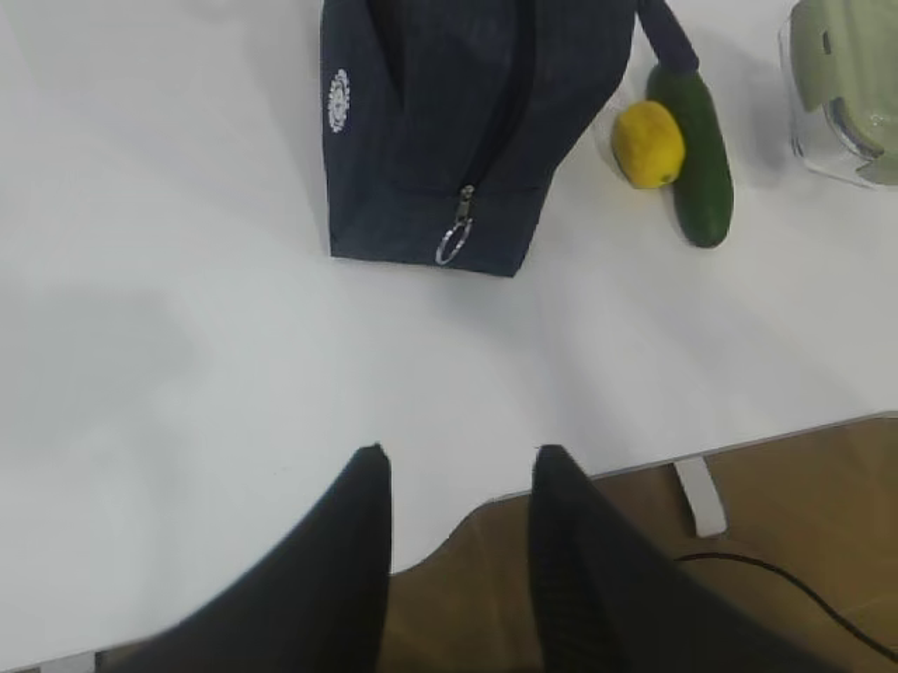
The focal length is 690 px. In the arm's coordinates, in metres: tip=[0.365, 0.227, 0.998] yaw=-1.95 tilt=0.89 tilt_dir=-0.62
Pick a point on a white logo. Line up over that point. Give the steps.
White logo: pixel (338, 98)
Going straight down, the gripper lands at: (301, 623)
Offset right in the image ≈ -0.015 m (measured in the arm's xy plane; from this camera angle, the point appears right of the landing spot)
Offset up in the image ≈ 0.294 m
Image right, in the arm's axes = (cos(yaw), sin(yaw)) = (cos(-1.95), sin(-1.95)) = (-0.370, -0.929)
Image up, in the arm's axes = (-sin(yaw), cos(yaw)) = (0.929, -0.370)
Move = offset right * image right + offset up * image up = -0.015 * (-0.370, -0.929) + 0.294 * (0.929, -0.370) = (0.279, -0.095) m
Goal = tip + move = (0.365, 0.227) + (0.279, -0.095) = (0.644, 0.132) m
Distance to move = sqrt(0.279^2 + (-0.095)^2) = 0.295 m
Lined up to begin with (within 0.02 m)? 0.295 >= 0.02, so no
